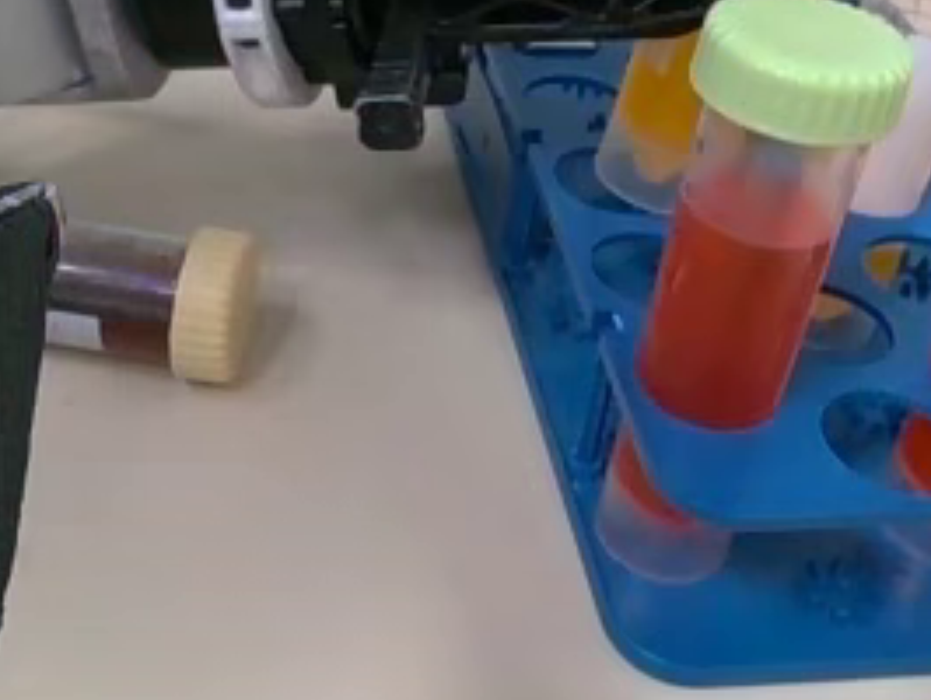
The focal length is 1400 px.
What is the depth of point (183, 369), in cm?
29.2
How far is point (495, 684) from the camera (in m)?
0.249
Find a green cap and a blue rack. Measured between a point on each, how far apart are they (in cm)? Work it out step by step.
Green cap: at (796, 68), depth ≈ 20.3 cm
Blue rack: at (855, 575), depth ≈ 26.1 cm
Gap across the image ≈ 9.4 cm
Depth gap = 26.1 − 20.3 = 5.8 cm
Distance = √(gap across the image² + depth gap²) = √(9.4² + 5.8²) = 11.0 cm
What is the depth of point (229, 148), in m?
0.379
